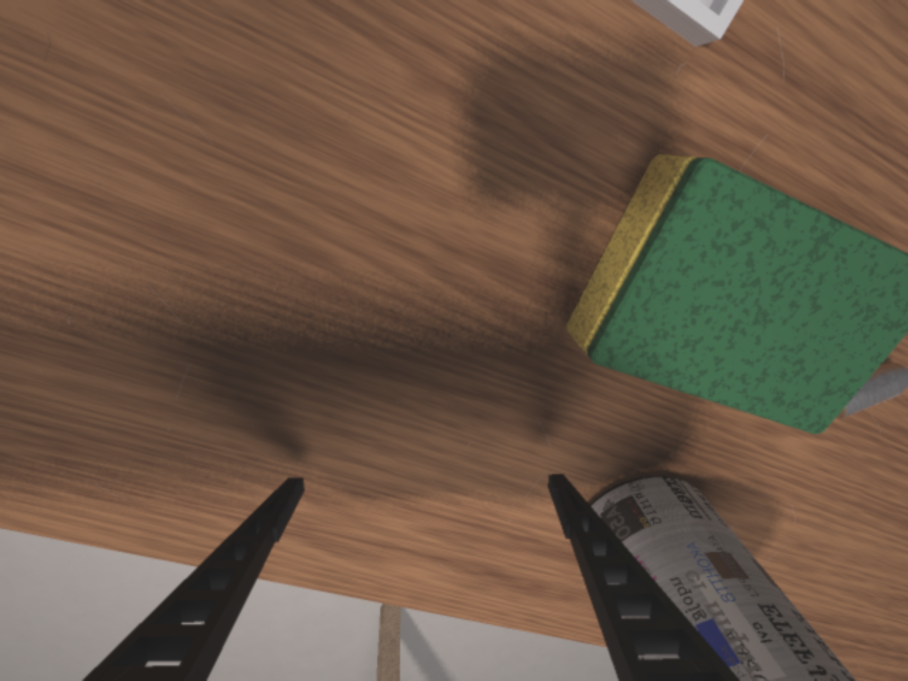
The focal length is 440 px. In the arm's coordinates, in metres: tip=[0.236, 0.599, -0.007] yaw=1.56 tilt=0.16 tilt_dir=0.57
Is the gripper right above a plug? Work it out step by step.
Plug: pixel (880, 388)
Where the gripper would land: (424, 452)
Error right in the image ≈ 0.185 m
Error up in the image ≈ 0.027 m
Image right, in the arm's axes = (cos(yaw), sin(yaw)) = (cos(1.56), sin(1.56)) = (0.011, 1.000)
Image up, in the arm's axes = (-sin(yaw), cos(yaw)) = (-1.000, 0.011)
Move = error right × image right + error up × image up = 0.185 × (0.011, 1.000) + 0.027 × (-1.000, 0.011) = (-0.025, 0.185) m
Target = tip + move = (0.236, 0.599) + (-0.025, 0.185) = (0.211, 0.784) m
Length of the move = √((-0.025)² + 0.185²) = 0.187 m
Lined up (within 0.02 m)? 0.187 ≥ 0.02, so no
